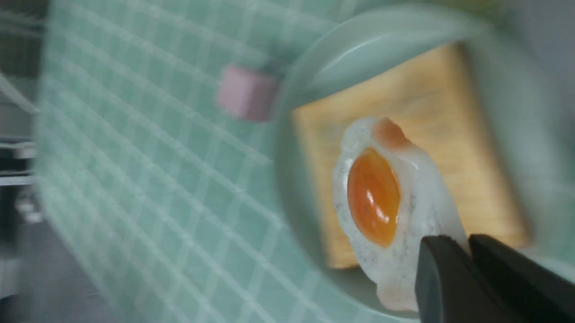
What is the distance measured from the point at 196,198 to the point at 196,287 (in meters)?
0.09

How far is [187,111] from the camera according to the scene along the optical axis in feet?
1.36

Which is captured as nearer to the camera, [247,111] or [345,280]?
[345,280]

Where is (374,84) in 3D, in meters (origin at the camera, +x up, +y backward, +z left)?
(0.054, -0.259, -0.050)

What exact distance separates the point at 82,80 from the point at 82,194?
0.16 metres

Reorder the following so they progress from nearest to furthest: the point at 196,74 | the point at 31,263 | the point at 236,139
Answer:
the point at 236,139 < the point at 196,74 < the point at 31,263

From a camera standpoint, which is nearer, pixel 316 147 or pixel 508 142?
pixel 508 142

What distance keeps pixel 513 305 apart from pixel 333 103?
20.9 centimetres

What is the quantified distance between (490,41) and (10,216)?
235.5 centimetres

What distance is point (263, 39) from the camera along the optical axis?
0.35 m

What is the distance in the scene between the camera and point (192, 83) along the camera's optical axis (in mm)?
409

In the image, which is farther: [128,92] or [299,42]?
[128,92]

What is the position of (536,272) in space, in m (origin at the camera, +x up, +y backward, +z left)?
(-0.022, -0.086, -0.051)

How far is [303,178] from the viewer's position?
31.7 cm

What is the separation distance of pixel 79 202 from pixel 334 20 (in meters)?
0.46

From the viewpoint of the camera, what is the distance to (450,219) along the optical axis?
111mm

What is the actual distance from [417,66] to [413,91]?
15 mm

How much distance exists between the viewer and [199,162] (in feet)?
1.32

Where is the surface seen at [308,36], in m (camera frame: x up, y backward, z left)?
(0.104, -0.318, -0.009)

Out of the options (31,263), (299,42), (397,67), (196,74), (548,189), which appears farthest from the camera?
(31,263)

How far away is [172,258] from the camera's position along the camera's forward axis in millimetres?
432

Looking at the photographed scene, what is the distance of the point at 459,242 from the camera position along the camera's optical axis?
0.348 feet

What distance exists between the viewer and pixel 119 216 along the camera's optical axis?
1.652 ft
